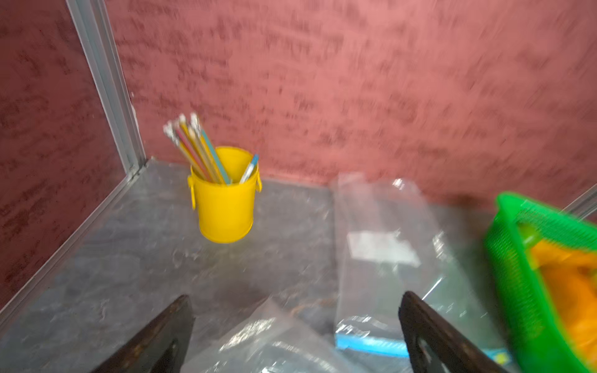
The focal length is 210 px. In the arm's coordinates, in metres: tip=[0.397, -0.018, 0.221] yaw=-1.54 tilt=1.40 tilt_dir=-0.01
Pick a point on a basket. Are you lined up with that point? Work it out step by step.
Basket: at (544, 352)
Going straight down, the gripper lands: below the picture
Gap right in the picture ≈ 0.351 m
Gap up in the picture ≈ 0.046 m
Picture right, in the arm's axes = (cos(yaw), sin(yaw)) = (cos(-1.54), sin(-1.54)) = (0.031, -1.000)
Picture up, in the arm's axes = (-sin(yaw), cos(yaw)) = (1.000, 0.031)
Move = gap right × picture right + gap up × picture up = 0.351 × (0.031, -1.000) + 0.046 × (1.000, 0.031) = (0.057, -0.350) m
Goal = tip + move = (0.397, -0.018) + (0.057, -0.350) = (0.454, -0.368) m
Length of the move = √(0.057² + (-0.350)²) = 0.355 m
Lined up (within 0.02 m)? 0.355 ≥ 0.02, so no
